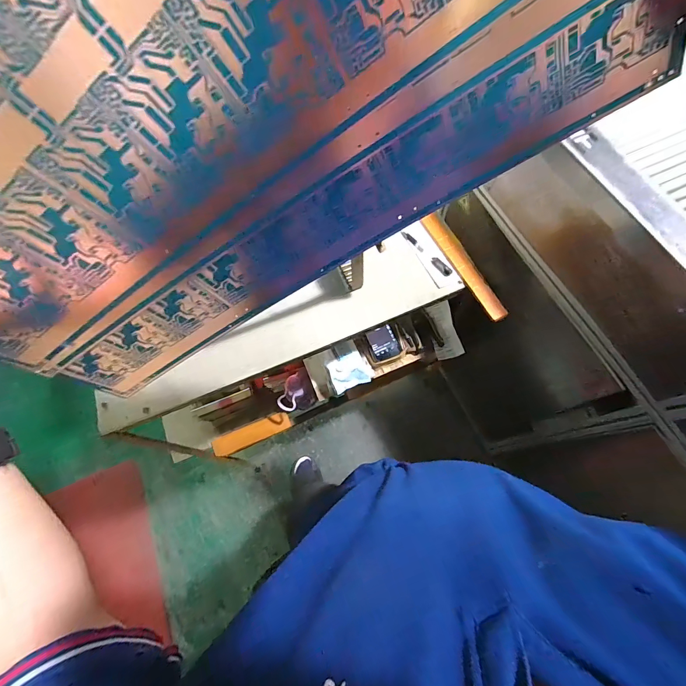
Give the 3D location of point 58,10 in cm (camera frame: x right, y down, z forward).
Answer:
(-11.5, -13.5, 13.8)

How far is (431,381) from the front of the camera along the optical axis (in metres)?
1.402

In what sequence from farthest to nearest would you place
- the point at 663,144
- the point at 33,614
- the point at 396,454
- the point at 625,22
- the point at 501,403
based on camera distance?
the point at 396,454
the point at 501,403
the point at 663,144
the point at 33,614
the point at 625,22

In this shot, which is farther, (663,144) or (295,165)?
(663,144)

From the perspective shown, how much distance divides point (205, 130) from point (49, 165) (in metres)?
0.082

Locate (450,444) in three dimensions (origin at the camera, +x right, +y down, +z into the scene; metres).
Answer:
(0.437, 0.415, 1.395)

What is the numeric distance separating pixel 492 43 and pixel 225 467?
57.08 inches

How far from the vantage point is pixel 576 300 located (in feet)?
1.909

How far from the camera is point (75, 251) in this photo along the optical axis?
0.218 meters

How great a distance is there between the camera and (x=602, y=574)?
205mm

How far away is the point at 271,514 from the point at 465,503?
1219 mm

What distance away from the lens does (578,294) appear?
0.570m

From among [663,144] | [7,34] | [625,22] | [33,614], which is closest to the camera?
[7,34]

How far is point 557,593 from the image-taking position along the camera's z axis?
0.664ft

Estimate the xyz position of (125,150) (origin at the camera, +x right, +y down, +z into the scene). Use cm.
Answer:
(-11.5, -10.2, 18.1)

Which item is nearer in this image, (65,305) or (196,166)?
(196,166)

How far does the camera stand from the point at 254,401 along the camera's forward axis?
1166 mm

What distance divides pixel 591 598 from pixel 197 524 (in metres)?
1.443

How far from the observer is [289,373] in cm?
109.8

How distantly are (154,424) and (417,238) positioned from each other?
1.007 meters

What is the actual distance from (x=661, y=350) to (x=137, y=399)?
0.852 metres

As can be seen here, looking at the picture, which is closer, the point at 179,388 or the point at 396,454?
the point at 179,388

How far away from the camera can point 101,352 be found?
0.292m
